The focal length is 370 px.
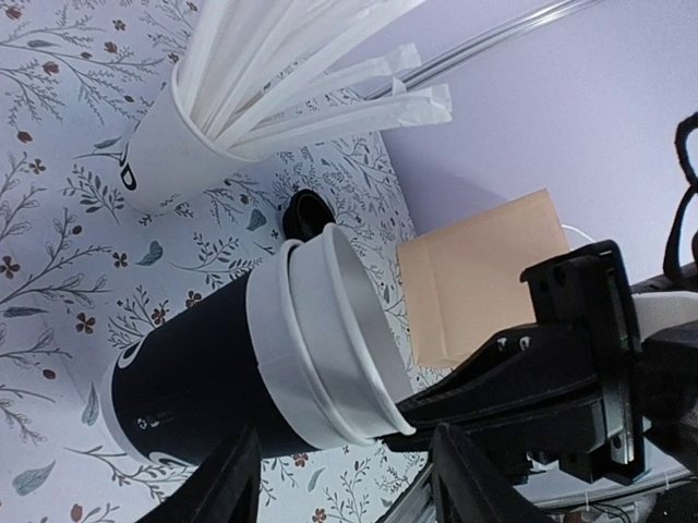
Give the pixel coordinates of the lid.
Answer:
[305,213]

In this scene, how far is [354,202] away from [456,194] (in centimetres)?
30.3

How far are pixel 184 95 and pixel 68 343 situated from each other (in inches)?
6.52

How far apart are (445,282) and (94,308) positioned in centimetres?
47.6

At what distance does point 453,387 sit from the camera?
14.1 cm

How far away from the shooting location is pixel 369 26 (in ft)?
0.59

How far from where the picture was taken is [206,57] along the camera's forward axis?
169 millimetres

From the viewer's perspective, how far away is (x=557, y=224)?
18.62 inches

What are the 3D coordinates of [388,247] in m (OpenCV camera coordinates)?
(0.071, -0.014, 0.614)

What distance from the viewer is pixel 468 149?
2.465 ft

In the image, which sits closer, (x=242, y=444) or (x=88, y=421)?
(x=242, y=444)

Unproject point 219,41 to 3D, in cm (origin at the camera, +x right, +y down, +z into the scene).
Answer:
(-6.5, -11.1, 16.2)

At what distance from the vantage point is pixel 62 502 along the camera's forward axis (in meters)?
0.14

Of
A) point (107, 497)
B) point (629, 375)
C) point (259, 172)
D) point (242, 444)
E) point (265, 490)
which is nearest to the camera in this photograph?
point (242, 444)

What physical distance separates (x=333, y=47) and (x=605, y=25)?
31.23 inches

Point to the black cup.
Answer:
[185,381]

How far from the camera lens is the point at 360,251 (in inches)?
20.86

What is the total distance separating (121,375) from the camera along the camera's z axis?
134 mm

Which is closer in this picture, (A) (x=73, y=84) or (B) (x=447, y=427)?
(B) (x=447, y=427)
